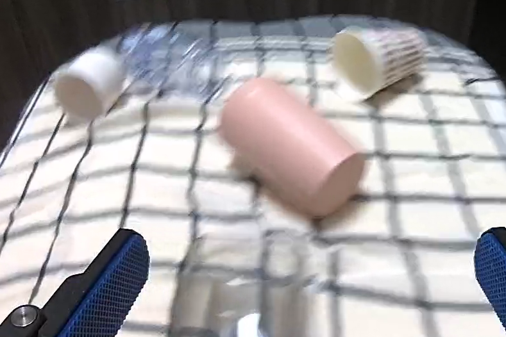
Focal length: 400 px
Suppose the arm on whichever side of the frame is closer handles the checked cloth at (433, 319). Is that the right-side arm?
Yes

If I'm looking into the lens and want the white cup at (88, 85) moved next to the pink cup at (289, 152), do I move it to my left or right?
Left

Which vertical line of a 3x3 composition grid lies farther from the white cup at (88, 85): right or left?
Right

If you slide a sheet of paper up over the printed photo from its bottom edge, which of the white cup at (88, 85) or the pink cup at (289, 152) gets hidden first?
The pink cup

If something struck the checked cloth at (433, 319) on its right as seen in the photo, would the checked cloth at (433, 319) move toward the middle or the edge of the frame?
The middle

